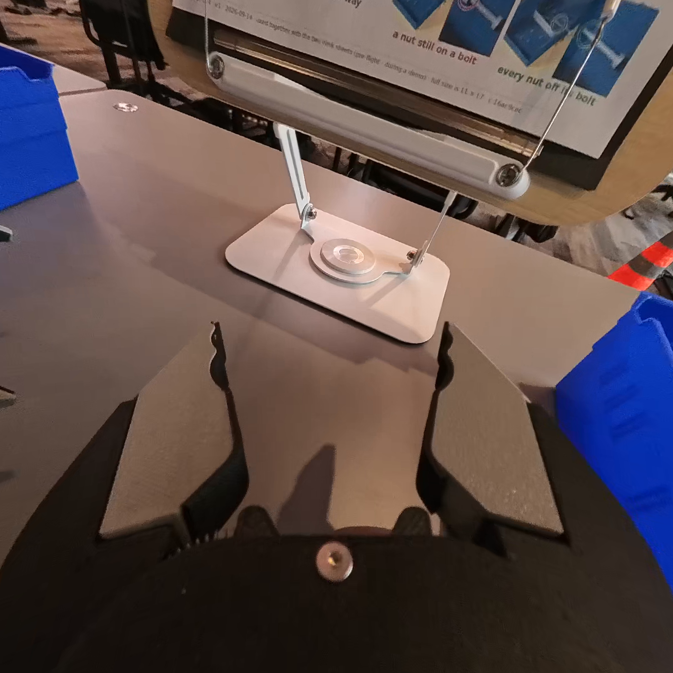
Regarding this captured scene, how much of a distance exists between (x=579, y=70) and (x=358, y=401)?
0.735 feet

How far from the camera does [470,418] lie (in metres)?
0.081

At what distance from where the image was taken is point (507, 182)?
177 mm

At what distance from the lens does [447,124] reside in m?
0.186

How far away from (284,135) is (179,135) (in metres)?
0.341

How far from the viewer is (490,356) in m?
0.300

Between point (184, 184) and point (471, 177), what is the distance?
14.18 inches

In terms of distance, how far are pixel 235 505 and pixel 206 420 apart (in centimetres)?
2.2

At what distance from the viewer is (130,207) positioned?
343 mm

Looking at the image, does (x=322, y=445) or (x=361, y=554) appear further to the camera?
(x=322, y=445)

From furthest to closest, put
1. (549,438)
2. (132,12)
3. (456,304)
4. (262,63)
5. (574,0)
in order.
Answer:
(132,12), (456,304), (262,63), (574,0), (549,438)

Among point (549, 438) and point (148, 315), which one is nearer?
point (549, 438)

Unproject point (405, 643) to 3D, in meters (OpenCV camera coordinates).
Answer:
(0.009, 0.041, 0.040)

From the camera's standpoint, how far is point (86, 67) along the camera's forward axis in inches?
112.43

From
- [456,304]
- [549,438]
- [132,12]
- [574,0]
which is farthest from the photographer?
[132,12]

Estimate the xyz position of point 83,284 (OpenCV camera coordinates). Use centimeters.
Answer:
(-21.0, -4.2, 25.6)

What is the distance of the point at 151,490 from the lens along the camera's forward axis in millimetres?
62

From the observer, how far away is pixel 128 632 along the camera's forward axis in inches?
1.58

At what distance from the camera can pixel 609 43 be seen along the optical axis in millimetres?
162

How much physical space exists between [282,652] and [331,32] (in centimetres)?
26.9

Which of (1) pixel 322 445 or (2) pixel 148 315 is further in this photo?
(2) pixel 148 315

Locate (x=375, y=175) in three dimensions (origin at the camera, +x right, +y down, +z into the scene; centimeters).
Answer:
(18.6, -75.6, 150.4)

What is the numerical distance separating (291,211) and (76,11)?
236.60 inches
